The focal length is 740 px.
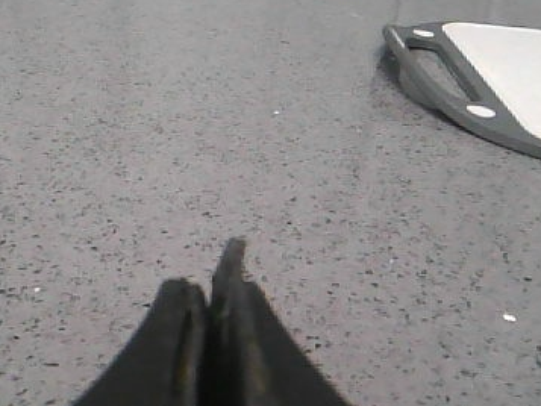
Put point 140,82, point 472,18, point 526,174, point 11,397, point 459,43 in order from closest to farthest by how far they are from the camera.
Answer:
point 11,397 < point 526,174 < point 140,82 < point 459,43 < point 472,18

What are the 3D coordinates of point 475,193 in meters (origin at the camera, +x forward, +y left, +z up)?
(0.342, -0.091, 0.005)

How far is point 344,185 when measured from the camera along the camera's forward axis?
331mm

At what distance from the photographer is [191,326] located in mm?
108

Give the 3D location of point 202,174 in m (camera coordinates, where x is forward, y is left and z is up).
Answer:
(0.324, 0.030, 0.012)

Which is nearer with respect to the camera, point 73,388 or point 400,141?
point 73,388

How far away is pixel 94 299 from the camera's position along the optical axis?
238mm

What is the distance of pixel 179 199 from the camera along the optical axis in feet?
0.988

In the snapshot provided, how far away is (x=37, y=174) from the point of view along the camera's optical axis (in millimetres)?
304

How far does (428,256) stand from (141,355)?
0.687 ft

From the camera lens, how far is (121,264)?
25.7 cm

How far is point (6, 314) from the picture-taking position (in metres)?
0.226

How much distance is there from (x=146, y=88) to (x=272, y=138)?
3.35 inches

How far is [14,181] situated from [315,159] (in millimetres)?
137

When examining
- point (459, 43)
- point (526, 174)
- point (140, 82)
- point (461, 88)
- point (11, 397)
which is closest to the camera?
point (11, 397)

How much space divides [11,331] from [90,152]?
125 millimetres

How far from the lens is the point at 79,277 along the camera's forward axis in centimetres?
24.7

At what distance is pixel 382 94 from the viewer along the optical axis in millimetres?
440

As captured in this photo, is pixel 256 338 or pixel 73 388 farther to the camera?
pixel 73 388

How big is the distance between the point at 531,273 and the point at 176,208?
13.7cm

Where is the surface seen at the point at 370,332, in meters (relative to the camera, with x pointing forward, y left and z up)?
(0.243, -0.032, -0.041)

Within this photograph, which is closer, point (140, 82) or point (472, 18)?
point (140, 82)

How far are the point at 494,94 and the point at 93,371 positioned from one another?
31.6cm
